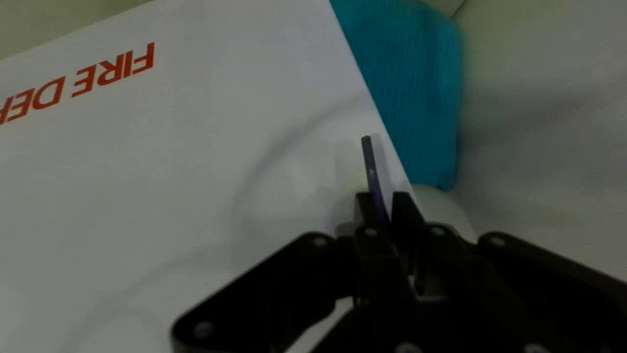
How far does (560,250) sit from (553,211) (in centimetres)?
8.7

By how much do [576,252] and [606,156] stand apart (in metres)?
0.213

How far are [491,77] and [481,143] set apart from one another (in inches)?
7.03

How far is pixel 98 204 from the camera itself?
0.760 ft

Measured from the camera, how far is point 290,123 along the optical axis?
22.5 centimetres

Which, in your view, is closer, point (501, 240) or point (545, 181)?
point (501, 240)

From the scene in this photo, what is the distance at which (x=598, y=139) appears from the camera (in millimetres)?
757

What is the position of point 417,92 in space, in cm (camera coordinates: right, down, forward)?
(25.1, -21.3, 89.8)

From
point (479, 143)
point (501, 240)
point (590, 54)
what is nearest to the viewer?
point (501, 240)

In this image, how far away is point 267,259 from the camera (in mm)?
111

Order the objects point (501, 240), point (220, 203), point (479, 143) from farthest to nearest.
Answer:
point (479, 143)
point (220, 203)
point (501, 240)

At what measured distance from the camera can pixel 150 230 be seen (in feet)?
0.710

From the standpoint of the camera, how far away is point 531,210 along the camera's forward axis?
34.14 inches

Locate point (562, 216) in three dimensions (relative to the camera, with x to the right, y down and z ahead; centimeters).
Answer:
(55.2, 8.8, 80.9)

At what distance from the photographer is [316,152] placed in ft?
0.697

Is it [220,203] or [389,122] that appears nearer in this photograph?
[220,203]

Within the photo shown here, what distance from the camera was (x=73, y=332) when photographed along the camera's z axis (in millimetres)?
203

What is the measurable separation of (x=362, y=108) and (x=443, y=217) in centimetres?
81.2

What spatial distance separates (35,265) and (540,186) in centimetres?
94.5

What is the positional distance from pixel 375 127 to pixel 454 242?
10.2cm

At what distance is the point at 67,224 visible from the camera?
231mm

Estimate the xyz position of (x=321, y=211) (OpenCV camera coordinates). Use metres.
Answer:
(0.003, 0.018, 0.198)

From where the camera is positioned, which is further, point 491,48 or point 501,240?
point 491,48
